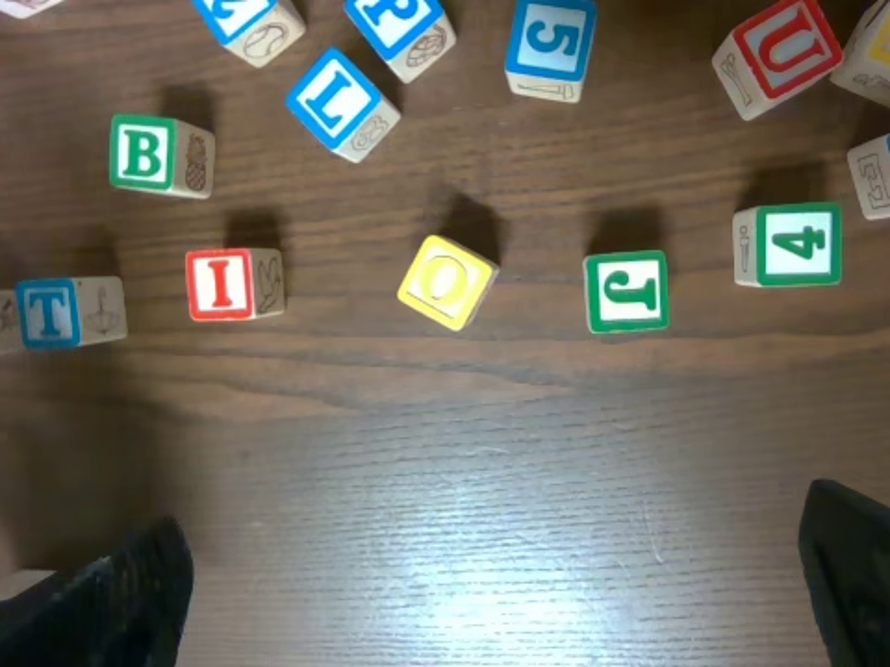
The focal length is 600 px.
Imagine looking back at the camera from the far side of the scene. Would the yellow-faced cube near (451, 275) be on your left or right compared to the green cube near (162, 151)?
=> left
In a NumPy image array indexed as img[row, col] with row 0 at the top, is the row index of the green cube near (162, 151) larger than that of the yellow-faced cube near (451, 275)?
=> no
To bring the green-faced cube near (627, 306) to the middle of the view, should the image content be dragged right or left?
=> left
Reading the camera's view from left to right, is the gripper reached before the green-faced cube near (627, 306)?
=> yes
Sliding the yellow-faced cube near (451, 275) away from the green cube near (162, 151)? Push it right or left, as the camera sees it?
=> right
